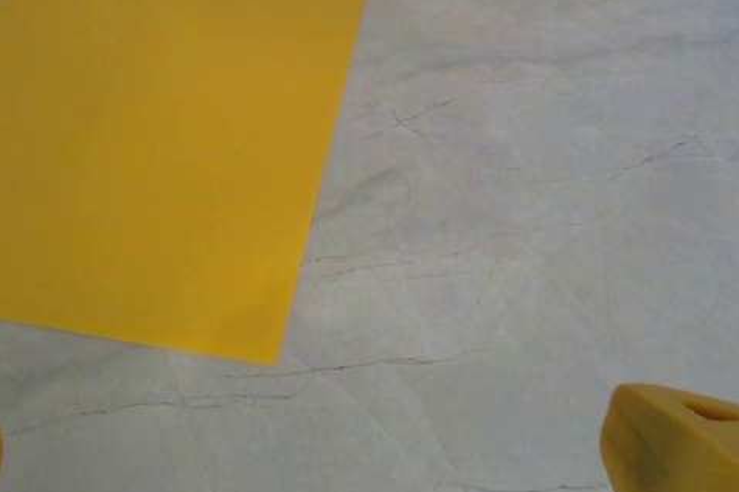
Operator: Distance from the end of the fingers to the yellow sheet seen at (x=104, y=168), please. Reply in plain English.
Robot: Straight-line range from the fingertips to the yellow sheet: 6.2 inches.
